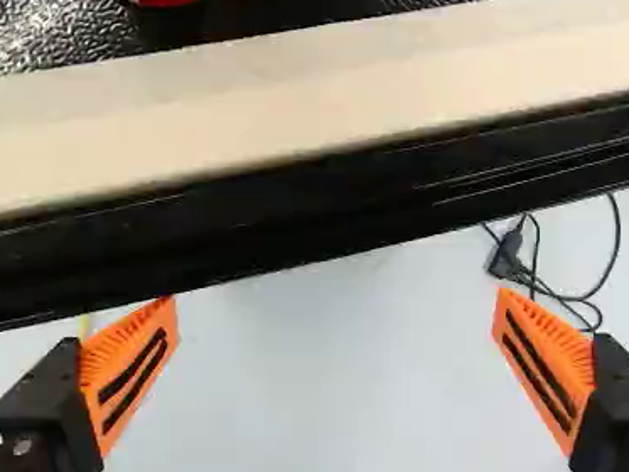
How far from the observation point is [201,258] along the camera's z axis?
0.164 m

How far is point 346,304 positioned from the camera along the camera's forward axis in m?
0.945

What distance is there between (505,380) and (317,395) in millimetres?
444

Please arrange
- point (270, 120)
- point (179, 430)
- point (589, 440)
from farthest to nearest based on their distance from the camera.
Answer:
1. point (179, 430)
2. point (270, 120)
3. point (589, 440)

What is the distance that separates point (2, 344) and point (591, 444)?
3.572 feet

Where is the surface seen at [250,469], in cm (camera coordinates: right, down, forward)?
(-13.6, 49.8, 90.5)

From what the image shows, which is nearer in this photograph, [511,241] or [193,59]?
[193,59]

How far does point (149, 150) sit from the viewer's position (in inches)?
5.97

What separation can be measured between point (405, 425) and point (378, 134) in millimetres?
923

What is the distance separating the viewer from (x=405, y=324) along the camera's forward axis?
95.1 cm

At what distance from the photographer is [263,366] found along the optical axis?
3.021ft

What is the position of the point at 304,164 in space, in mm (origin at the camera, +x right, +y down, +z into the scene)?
(-4, -29, 158)

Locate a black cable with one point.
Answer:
(511,255)

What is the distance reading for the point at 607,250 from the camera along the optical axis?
998 millimetres

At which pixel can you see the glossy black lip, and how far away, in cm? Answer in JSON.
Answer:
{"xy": [351, 208], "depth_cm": 15.7}

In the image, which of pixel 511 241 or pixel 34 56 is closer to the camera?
pixel 34 56

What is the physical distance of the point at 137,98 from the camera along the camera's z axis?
15.3cm

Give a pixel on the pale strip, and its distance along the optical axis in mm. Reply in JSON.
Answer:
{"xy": [284, 108], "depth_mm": 155}

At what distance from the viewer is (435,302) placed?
0.960 metres

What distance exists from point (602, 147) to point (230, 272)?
168 mm
